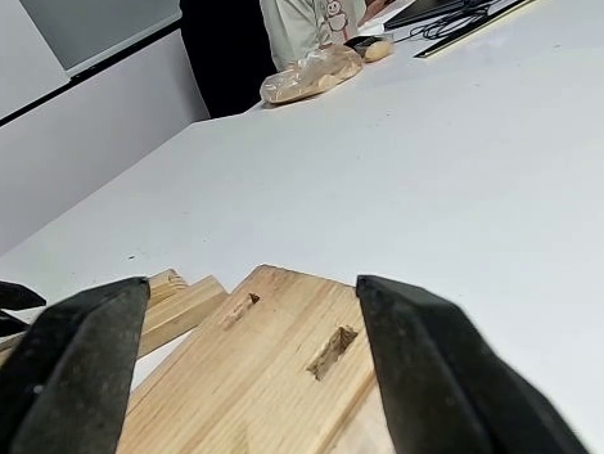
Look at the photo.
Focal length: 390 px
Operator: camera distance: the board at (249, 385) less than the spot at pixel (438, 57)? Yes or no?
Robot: yes
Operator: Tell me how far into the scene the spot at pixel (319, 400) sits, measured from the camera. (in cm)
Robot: The spot at pixel (319, 400) sits about 18.2 cm away.
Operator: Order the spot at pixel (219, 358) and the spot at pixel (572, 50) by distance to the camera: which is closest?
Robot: Should be the spot at pixel (219, 358).
